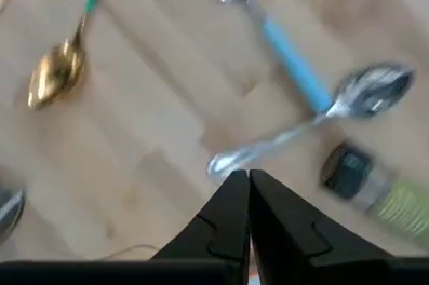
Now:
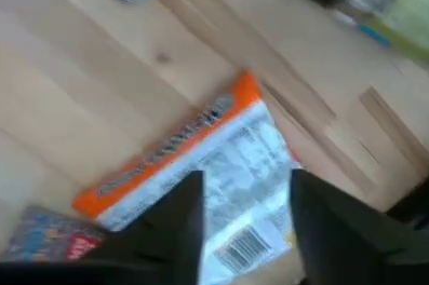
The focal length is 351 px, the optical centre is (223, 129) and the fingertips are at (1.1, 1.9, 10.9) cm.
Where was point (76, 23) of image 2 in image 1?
[184, 189]
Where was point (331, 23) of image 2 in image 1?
[351, 207]
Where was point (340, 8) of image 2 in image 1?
[353, 201]
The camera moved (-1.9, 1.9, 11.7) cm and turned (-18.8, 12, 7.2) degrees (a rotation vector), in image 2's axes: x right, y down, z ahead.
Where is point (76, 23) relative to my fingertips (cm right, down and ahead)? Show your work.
Match in image 1: (184, 189)
Lens distortion: small
Corrected for the turn = (184, 189) rotated by (18.8, -12, -7.2) degrees = (107, 82)
Disparity in y = 82 - 23 = 59 px
Pixels from centre = 82 - 129 = -47 px
Depth = (focal length × move down - pixels from centre × move ahead) / disparity = (351 × 1.9 - (-47) × 11.7) / 59 = (666.9 - (-549.9)) / 59 = 1216.8 / 59 = 20.6 cm
Right of the camera = (x - centre x) × depth / focal length = (76 - 223) × 20.6 / 351 = -8.6 cm
Down from the camera = (y - centre y) × depth / focal length = (23 - 129) × 20.6 / 351 = -6.2 cm
From the fingertips = (right, down, depth) - fingertips = (-8.6, -6.2, 20.6) - (1.1, 1.9, 10.9) = (-9.7, -8.1, 9.7) cm
Between the fingers? no
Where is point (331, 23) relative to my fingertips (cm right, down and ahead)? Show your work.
Match in image 1: (351, 207)
Lens distortion: small
Corrected for the turn = (351, 207) rotated by (18.8, -12, -7.2) degrees = (272, 78)
Disparity in x = 272 - 331 = -59 px
Pixels from centre = 272 - 223 = 49 px
Depth = (focal length × move right - pixels from centre × move ahead) / disparity = (351 × (-1.9) - 49 × 11.7) / (-59) = (-666.9 - 573.3) / (-59) = -1240.2 / (-59) = 21.0 cm
Right of the camera = (x - centre x) × depth / focal length = (331 - 223) × 21.0 / 351 = 6.5 cm
Down from the camera = (y - centre y) × depth / focal length = (23 - 129) × 21.0 / 351 = -6.3 cm
From the fingertips = (right, down, depth) - fingertips = (6.5, -6.3, 21.0) - (1.1, 1.9, 10.9) = (5.4, -8.2, 10.1) cm
Between the fingers? no
